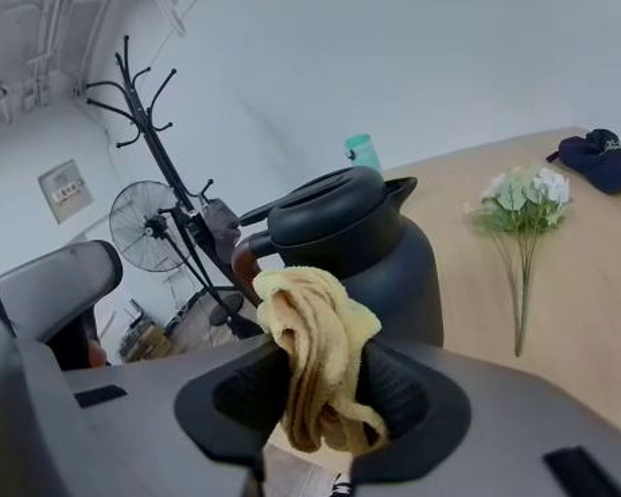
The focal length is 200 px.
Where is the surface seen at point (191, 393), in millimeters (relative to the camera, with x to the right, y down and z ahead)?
(-37, 45, 52)

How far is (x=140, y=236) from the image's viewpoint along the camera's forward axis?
1.507 meters

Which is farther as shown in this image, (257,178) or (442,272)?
(257,178)

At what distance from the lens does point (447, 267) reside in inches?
11.62

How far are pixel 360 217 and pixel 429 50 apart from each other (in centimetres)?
99.9

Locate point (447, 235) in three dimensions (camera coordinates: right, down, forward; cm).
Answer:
(27.1, -2.3, 35.4)

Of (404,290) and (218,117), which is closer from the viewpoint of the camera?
(404,290)

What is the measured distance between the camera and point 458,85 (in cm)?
57.3

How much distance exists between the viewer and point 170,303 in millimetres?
2346

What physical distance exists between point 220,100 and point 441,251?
4.369ft

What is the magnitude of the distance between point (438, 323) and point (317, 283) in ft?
0.437

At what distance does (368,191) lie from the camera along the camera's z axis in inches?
4.49

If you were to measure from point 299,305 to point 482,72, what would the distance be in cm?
110.2

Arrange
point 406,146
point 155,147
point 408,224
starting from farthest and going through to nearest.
1. point 406,146
2. point 155,147
3. point 408,224

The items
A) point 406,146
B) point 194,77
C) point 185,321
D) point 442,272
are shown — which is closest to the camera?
point 442,272

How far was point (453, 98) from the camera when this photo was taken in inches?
24.24

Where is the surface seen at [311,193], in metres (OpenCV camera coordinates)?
(0.001, -0.035, 0.127)

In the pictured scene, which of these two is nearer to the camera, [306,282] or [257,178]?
[306,282]

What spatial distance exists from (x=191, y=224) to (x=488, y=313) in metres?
0.881

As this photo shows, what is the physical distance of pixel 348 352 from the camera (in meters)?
0.092

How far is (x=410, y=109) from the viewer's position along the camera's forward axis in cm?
71.6

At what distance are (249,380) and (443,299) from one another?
27.9cm

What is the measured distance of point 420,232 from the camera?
0.146 metres
